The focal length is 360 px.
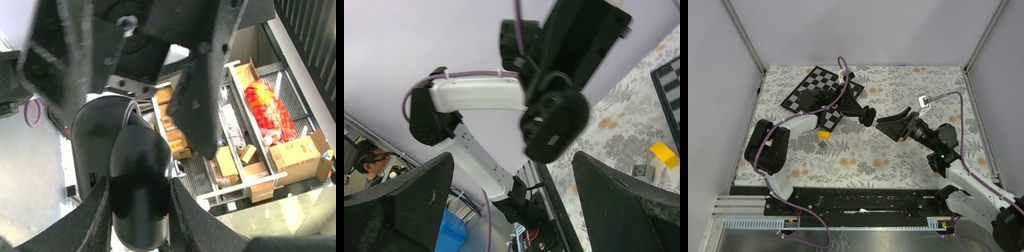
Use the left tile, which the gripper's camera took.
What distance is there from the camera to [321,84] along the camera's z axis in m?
4.548

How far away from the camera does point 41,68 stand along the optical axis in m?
0.217

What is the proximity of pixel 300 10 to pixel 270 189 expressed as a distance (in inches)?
86.33

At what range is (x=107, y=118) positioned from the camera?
0.141 m

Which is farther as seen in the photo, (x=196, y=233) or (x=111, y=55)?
(x=111, y=55)

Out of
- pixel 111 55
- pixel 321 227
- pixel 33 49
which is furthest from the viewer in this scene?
pixel 321 227

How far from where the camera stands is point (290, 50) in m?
4.717

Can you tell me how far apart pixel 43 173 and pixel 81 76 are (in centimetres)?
69.2

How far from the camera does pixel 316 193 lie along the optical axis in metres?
4.281

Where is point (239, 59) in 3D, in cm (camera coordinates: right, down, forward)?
(93.5, -87.4, 485.3)

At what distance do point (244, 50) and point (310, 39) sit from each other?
0.812 metres

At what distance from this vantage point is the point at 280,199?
424.1 centimetres

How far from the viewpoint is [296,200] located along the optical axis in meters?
4.279

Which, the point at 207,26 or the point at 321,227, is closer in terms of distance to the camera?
the point at 207,26

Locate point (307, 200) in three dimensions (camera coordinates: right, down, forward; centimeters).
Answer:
(162.9, 88.5, 432.1)

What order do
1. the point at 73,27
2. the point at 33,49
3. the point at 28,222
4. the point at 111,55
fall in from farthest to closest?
1. the point at 28,222
2. the point at 111,55
3. the point at 33,49
4. the point at 73,27

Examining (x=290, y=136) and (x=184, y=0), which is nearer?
(x=184, y=0)

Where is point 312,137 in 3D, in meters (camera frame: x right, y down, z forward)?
(1.638, 0.137, 4.193)

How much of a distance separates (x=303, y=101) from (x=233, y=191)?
1.479 meters

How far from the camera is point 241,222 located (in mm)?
4316

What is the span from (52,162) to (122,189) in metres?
0.826

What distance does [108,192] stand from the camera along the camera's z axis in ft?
0.396

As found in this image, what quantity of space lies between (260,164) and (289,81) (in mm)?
1260
